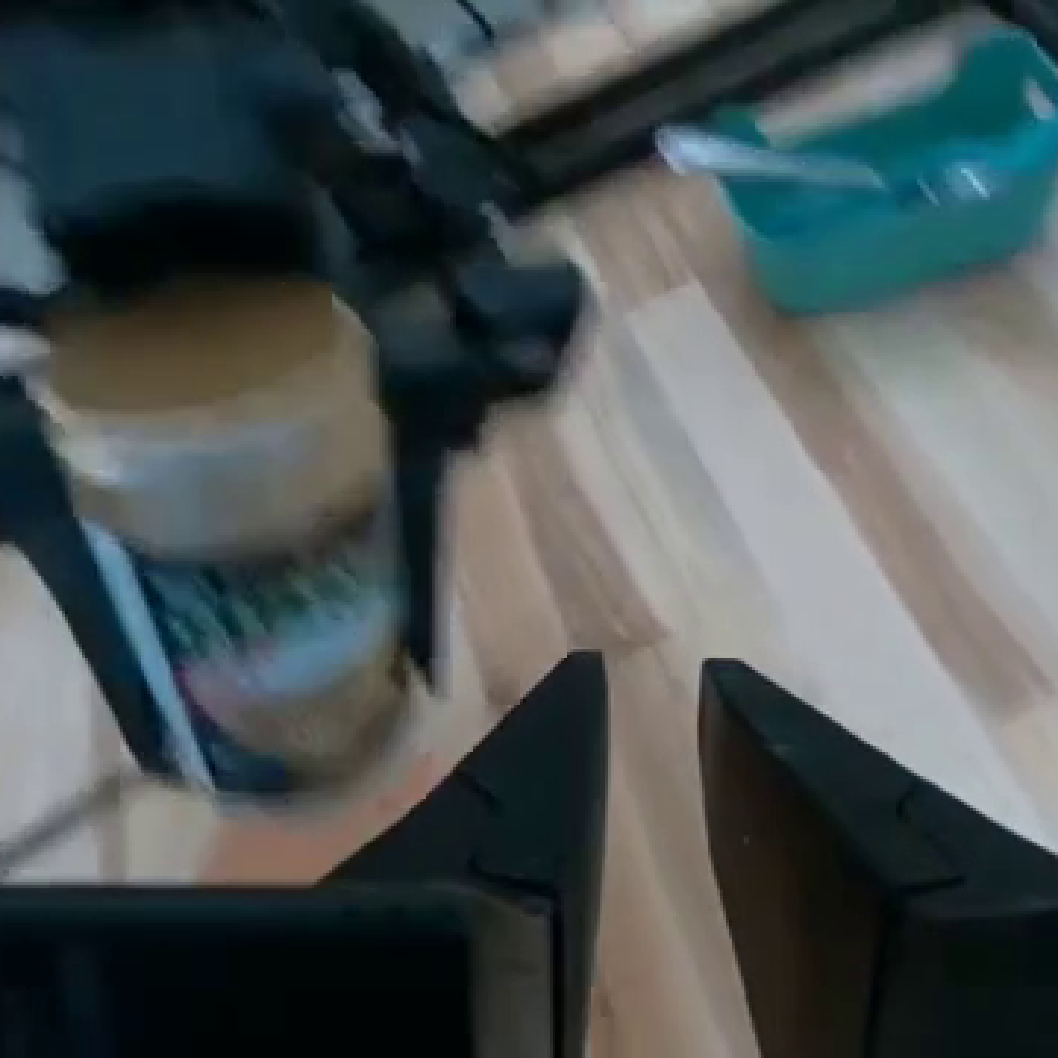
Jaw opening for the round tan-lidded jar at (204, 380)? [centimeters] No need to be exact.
6 centimeters
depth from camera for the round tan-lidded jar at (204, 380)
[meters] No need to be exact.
0.17 meters
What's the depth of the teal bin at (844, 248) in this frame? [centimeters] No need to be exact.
43 centimeters
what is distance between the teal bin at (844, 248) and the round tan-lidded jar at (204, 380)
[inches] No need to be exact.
13 inches
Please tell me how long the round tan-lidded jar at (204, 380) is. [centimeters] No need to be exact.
12 centimeters
